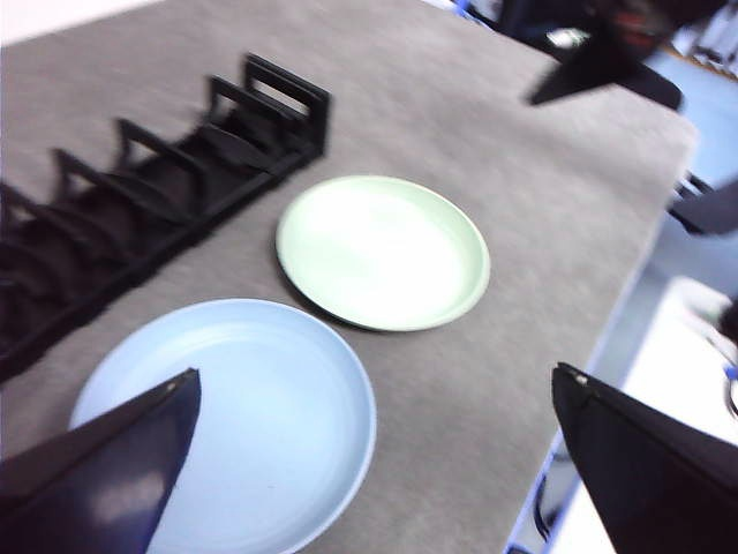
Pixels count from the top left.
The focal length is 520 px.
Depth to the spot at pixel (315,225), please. I'd estimate 521 millimeters.
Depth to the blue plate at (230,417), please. I'd estimate 384 millimeters.
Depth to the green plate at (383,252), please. I'd estimate 519 millimeters.
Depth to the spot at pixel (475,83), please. I'd estimate 779 millimeters.
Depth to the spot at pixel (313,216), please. I'd estimate 523 millimeters.
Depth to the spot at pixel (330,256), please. I'd estimate 502 millimeters.
